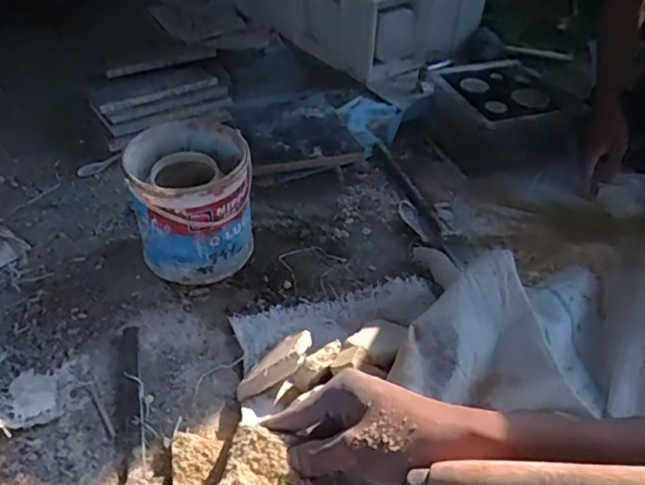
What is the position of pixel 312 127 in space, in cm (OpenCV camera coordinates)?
(-2.1, -22.8, 107.9)

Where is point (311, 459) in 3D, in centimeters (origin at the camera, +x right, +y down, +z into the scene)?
(-0.8, 14.7, 36.7)

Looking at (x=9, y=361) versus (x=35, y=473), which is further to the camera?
(x=9, y=361)

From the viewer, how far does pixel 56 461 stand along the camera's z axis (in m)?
0.632

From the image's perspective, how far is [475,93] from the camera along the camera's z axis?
3.418ft

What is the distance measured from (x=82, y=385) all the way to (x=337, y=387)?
0.470 m

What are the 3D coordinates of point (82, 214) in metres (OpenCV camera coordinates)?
(-0.422, -0.049, 0.953)

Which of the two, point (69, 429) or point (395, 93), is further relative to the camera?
point (395, 93)

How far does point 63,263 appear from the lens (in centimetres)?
87.5

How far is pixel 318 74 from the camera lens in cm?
131.4

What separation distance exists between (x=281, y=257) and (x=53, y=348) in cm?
35.2

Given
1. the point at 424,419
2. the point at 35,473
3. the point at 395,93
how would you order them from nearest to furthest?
the point at 424,419 → the point at 35,473 → the point at 395,93

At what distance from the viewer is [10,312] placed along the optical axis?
0.794m

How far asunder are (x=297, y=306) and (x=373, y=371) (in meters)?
0.170

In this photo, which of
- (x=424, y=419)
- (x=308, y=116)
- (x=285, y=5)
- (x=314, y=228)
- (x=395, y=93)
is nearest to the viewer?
(x=424, y=419)

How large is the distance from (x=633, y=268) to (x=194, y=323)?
2.312ft

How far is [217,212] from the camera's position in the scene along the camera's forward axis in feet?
2.501

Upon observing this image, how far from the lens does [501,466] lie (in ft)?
1.006

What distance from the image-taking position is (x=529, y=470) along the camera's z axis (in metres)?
0.297

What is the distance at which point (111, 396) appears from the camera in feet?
2.280

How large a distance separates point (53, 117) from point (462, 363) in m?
0.998

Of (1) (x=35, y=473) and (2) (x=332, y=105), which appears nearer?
(1) (x=35, y=473)

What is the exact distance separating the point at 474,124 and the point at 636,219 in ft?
1.184
